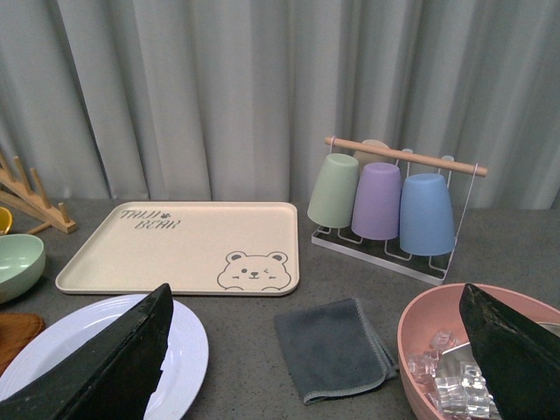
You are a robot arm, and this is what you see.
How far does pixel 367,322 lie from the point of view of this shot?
I'd estimate 45.6 centimeters.
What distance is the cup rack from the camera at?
Close to 54.9 centimeters.
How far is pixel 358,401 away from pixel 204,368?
My estimate is 17.2 centimeters.
